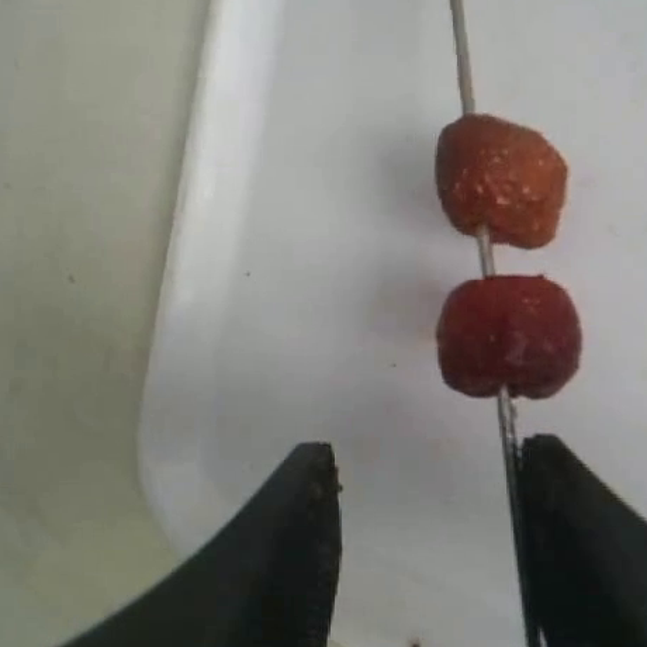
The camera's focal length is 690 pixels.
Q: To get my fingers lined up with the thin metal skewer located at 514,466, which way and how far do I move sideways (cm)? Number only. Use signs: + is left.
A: -1.4
